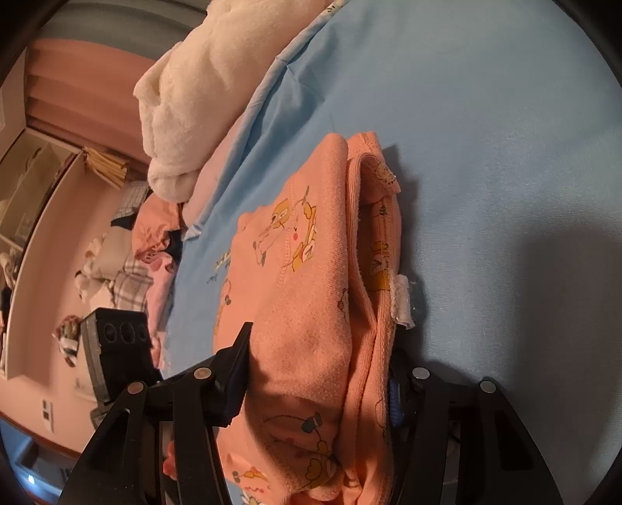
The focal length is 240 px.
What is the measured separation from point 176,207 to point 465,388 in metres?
0.724

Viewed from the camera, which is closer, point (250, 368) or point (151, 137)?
point (250, 368)

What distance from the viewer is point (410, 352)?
0.092 m

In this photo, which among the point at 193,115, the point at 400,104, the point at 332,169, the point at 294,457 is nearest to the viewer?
the point at 294,457

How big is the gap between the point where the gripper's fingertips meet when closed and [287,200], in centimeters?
8.0

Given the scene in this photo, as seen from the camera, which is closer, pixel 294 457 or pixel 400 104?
pixel 294 457

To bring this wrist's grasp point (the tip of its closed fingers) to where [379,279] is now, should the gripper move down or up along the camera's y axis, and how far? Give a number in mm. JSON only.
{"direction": "up", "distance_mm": 31}

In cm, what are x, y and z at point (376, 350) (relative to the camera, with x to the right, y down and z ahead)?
(2.4, 3.0, 8.2)

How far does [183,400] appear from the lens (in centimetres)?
6.1

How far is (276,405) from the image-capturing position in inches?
3.09

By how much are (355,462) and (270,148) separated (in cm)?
30.6

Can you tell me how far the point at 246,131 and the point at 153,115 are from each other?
200 millimetres

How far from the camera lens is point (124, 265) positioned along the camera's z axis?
3.385ft

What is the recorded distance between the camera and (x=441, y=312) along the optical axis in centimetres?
8.5

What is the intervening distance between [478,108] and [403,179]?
0.209 ft

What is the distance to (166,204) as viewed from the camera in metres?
0.603

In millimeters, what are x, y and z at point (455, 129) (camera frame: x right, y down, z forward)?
(76, -72, 94)

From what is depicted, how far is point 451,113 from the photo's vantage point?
0.097 metres

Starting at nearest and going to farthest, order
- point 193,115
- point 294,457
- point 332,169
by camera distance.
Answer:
point 294,457, point 332,169, point 193,115

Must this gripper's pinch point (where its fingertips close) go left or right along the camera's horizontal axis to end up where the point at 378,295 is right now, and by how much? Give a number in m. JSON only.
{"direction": "right", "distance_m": 0.026}

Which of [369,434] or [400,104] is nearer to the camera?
[369,434]

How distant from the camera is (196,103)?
0.278 m

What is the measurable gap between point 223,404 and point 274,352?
2.7 centimetres

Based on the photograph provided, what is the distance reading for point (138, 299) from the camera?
0.886m

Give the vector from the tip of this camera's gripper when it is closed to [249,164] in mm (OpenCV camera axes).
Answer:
(-83, -174, 163)

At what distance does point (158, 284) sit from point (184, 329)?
0.985 ft

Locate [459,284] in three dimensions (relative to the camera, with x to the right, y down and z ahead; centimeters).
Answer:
(5.9, 0.7, 8.2)
